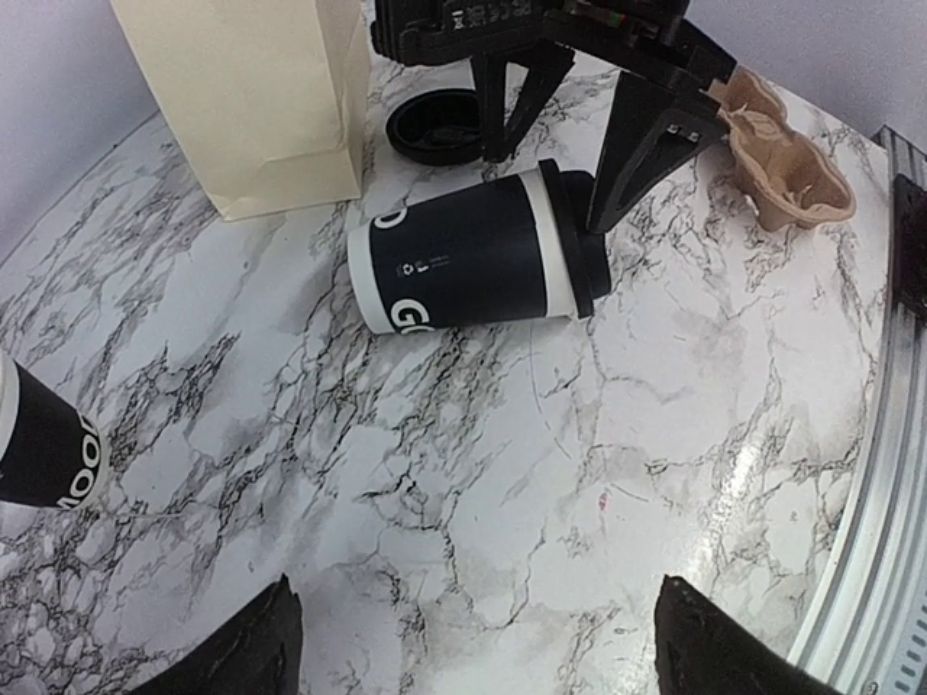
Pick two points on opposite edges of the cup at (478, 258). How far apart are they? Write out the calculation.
Physical size: about 7.1 cm
Edge pixels: (468, 187), (487, 323)
Apparent size = sqrt((487 - 468)^2 + (323 - 187)^2) = 137 px
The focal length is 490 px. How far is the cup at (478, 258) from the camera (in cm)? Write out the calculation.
Distance = focal length * physical size / apparent size = 490 * 7.1 / 137 = 25.4 cm
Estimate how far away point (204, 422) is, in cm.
26.3
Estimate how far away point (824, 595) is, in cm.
21.1
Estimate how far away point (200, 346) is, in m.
0.285
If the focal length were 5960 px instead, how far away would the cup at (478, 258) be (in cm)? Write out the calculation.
Distance = focal length * physical size / apparent size = 5960 * 7.1 / 137 = 308.9 cm
